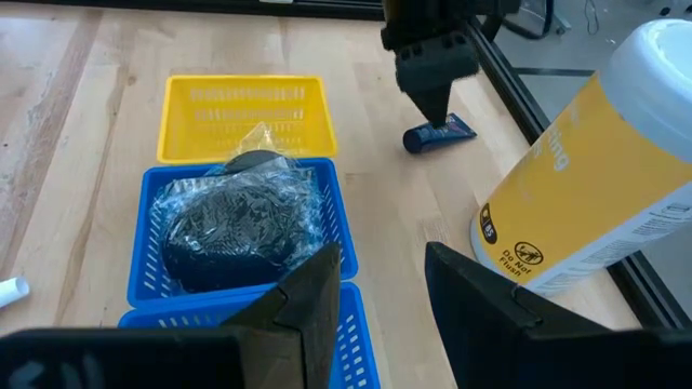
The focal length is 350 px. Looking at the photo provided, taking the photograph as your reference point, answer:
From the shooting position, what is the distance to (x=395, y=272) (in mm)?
322

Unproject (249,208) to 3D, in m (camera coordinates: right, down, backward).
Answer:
(-0.072, 0.008, -0.257)

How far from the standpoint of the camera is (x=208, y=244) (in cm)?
25.4

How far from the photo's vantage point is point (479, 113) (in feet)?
1.563

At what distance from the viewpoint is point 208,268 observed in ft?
0.838

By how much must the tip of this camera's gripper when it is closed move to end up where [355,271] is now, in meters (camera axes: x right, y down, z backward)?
(-0.004, 0.035, -0.144)

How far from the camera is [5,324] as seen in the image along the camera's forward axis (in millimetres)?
248

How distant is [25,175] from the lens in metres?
0.316

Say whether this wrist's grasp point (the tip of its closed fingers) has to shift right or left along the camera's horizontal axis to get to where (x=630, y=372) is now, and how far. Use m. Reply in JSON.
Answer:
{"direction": "right", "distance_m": 0.020}

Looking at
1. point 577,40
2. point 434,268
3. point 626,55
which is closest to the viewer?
point 434,268

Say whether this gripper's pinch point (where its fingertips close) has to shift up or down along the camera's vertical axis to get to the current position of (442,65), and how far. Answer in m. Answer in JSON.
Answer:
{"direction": "up", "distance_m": 0.109}

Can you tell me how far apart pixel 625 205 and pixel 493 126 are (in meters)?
0.271

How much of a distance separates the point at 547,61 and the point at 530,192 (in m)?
2.574

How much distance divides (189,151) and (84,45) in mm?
228

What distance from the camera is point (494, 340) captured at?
0.065 meters

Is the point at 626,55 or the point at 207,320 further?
the point at 207,320

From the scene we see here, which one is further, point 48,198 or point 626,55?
point 48,198

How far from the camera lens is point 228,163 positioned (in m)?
0.278

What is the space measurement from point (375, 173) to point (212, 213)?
18.9cm

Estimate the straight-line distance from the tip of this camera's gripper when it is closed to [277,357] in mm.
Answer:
67

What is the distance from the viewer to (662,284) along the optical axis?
1.124 ft

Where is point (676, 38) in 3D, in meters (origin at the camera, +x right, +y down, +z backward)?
(0.187, -0.090, -0.197)

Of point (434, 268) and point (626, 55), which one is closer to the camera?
point (434, 268)

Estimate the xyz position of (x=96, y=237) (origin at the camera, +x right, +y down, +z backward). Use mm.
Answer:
(-213, 34, -295)

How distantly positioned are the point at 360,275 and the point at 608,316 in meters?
0.242

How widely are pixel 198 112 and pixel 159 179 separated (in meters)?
0.117

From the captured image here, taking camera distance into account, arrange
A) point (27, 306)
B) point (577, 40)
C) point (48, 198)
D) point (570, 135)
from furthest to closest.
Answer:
1. point (577, 40)
2. point (48, 198)
3. point (27, 306)
4. point (570, 135)
